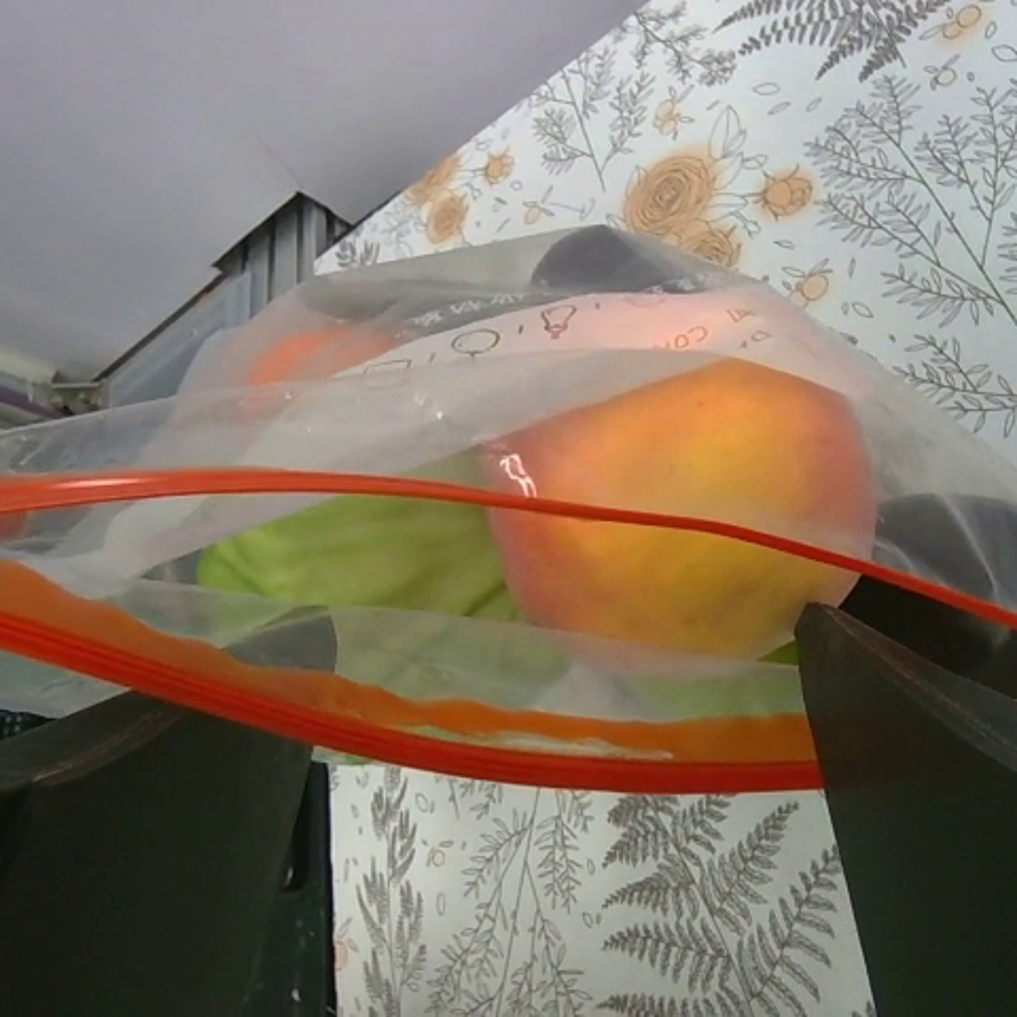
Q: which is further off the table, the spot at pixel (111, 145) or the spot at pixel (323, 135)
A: spot at pixel (111, 145)
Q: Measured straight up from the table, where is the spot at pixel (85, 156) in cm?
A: 11.0
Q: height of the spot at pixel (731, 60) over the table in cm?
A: 0.0
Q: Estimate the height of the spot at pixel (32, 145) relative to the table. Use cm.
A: 13.3
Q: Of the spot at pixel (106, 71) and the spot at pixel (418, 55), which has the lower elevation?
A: spot at pixel (418, 55)
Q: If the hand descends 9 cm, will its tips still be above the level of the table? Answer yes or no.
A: Yes
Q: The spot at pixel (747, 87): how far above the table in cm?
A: 0.0
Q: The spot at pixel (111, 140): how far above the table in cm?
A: 10.6
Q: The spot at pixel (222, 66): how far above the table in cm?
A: 9.2
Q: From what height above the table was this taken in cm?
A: 25.8
